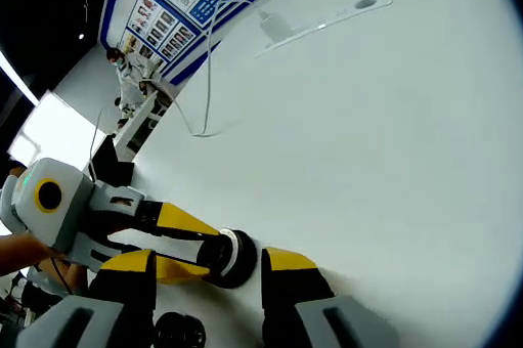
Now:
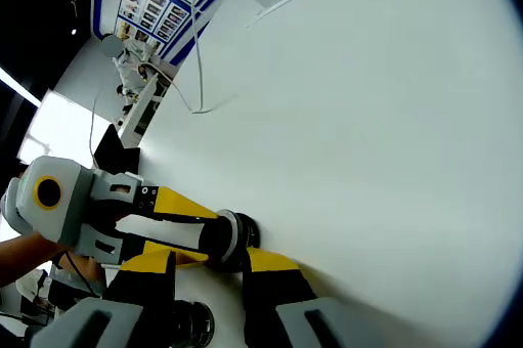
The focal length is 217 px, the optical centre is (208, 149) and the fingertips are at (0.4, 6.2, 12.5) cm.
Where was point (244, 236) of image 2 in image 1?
[244, 253]
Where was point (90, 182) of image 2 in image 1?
[90, 192]
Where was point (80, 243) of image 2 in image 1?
[74, 250]
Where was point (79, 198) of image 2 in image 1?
[77, 205]
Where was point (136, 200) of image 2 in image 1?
[138, 213]
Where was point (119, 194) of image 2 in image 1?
[119, 207]
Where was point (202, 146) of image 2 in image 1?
[202, 169]
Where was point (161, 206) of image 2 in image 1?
[164, 220]
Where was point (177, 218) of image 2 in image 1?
[178, 234]
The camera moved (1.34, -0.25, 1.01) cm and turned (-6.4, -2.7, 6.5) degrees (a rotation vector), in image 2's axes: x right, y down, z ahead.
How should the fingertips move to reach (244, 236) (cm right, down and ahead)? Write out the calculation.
Match in image 1: (244, 253)
Lens distortion: noticeable, but triangulation still works here
Corrected for the turn = (244, 253) rotated by (6.4, 2.7, -6.5) degrees = (263, 220)
Disparity in x = 263 - 244 = 19 px
Pixels from centre = 263 - 208 = 55 px
Depth = (focal length * move right - pixels from centre * move ahead) / disparity = (217 * 1.34 - 55 * 1.01) / 19 = (290.78 - 55.55) / 19 = 235.23 / 19 = 12.4 cm
Right of the camera ≈ 2.2 cm
Down from the camera ≈ 5.3 cm
From the fingertips = (right, down, depth) - fingertips = (2.2, 5.3, 12.4) - (0.4, 6.2, 12.5) = (1.8, -0.9, -0.1) cm
Between the fingers? yes
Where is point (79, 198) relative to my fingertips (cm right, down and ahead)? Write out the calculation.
Match in image 1: (77, 205)
Lens distortion: too large to triangulate
Depth ≈ 15.4 cm
Right of the camera ≈ -10.8 cm
Down from the camera ≈ 4.1 cm
From the fingertips = (right, down, depth) - fingertips = (-10.8, 4.1, 15.4) - (0.4, 6.2, 12.5) = (-11.2, -2.1, 2.9) cm
Between the fingers? no
